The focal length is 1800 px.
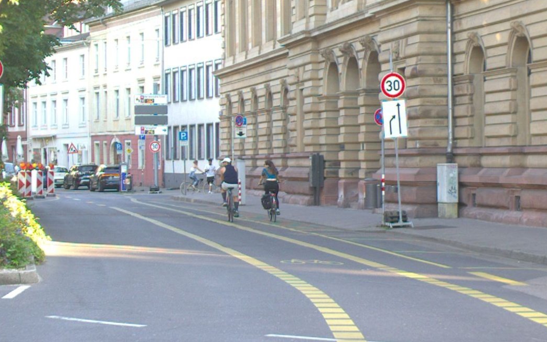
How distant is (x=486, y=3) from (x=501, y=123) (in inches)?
118

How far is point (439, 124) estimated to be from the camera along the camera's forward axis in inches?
1812

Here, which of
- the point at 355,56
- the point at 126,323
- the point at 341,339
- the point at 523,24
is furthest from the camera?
the point at 355,56

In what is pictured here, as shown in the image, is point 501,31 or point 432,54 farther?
point 432,54

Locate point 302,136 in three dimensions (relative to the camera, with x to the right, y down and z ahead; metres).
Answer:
(1.15, -1.32, 70.05)

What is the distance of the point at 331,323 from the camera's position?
1720cm

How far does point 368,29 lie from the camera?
179 ft

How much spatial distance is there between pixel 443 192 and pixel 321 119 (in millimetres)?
15346

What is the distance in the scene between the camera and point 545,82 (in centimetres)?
3998

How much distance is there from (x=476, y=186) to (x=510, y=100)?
10.2 ft

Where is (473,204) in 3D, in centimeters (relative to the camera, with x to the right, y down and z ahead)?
(502, 84, 4500)

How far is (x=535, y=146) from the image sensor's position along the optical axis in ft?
137

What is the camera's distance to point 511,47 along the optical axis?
140ft

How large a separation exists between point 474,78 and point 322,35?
14.4 m

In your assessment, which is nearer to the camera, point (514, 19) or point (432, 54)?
point (514, 19)

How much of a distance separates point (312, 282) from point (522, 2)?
65.6ft

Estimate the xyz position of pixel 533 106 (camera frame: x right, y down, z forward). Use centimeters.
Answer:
(600, -149, 4158)

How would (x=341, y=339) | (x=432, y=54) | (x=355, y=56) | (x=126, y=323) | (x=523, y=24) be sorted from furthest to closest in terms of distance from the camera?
(x=355, y=56) → (x=432, y=54) → (x=523, y=24) → (x=126, y=323) → (x=341, y=339)

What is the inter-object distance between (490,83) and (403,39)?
4.93 m

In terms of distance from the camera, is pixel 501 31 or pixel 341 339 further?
pixel 501 31

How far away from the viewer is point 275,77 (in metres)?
75.0

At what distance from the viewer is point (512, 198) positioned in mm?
41958

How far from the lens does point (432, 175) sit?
45770 mm
